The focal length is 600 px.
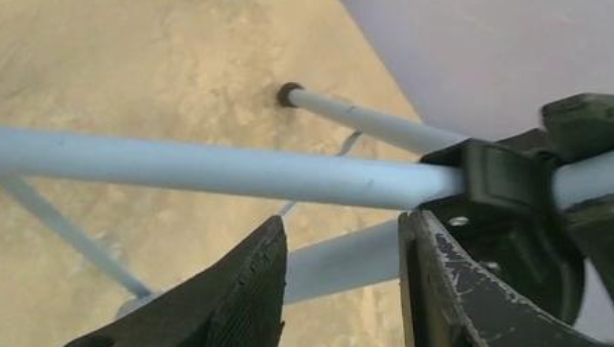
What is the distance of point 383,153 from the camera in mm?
553

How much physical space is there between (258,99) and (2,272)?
0.212 metres

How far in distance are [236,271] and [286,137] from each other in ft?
1.201

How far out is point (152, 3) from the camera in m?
0.413

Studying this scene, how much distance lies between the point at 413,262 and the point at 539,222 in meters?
0.048

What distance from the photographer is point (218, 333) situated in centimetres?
8.4

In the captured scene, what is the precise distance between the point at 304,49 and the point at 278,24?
3.3 centimetres

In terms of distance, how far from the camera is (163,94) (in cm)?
39.9

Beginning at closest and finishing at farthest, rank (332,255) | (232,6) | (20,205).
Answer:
1. (332,255)
2. (20,205)
3. (232,6)

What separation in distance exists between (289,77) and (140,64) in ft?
0.440

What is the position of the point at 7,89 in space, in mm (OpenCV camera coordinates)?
(-155, -45, 330)

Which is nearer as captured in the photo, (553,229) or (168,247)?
(553,229)

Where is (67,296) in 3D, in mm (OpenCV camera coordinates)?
(-119, 61, 324)

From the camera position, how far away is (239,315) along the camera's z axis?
0.096 m

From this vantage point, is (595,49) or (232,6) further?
(595,49)

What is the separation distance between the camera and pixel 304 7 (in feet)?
1.743

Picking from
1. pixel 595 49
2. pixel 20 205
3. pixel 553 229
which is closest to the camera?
pixel 553 229

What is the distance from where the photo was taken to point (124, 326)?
8.7 centimetres

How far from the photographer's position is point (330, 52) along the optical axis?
0.539 metres

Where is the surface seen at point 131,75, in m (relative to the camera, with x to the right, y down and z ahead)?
(-0.108, -0.062, 0.386)

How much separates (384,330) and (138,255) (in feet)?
0.708

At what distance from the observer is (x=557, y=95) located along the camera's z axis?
0.568 metres
